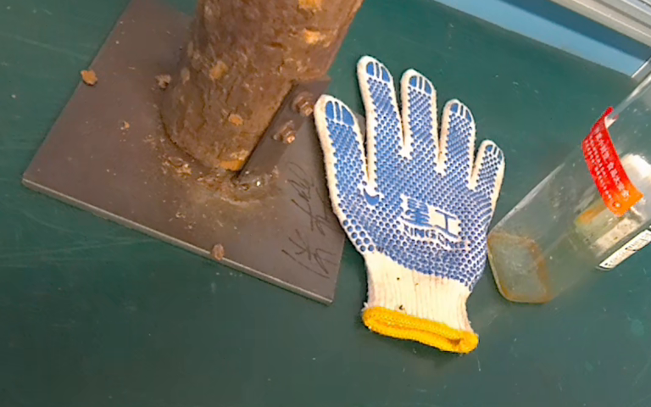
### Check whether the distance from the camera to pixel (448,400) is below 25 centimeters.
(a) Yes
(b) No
(b)

